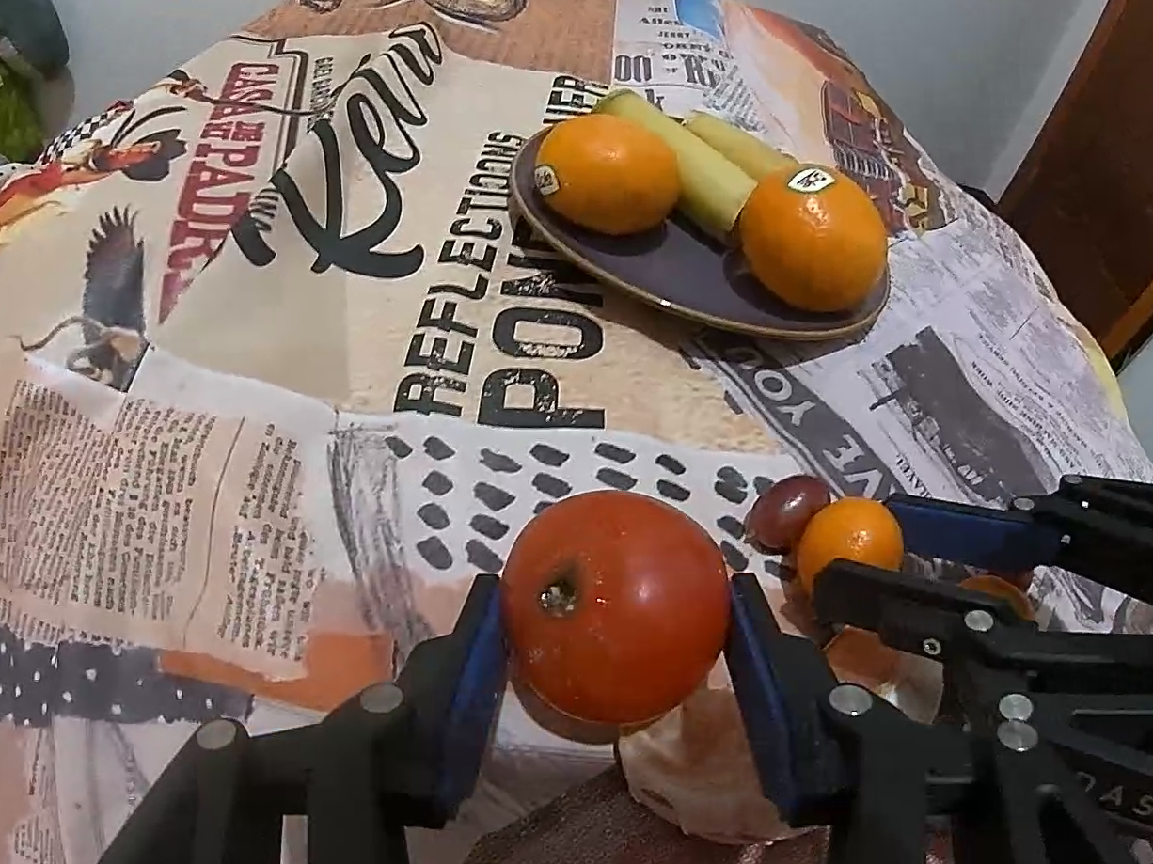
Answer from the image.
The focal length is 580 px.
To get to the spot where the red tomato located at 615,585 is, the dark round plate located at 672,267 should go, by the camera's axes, 2.4 cm to the left, 10.1 cm down and 14.7 cm back.
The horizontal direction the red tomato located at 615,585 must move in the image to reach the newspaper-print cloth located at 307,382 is left.
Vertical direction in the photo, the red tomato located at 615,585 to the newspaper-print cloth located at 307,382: up.
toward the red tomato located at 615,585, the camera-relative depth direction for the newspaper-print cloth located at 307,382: closer
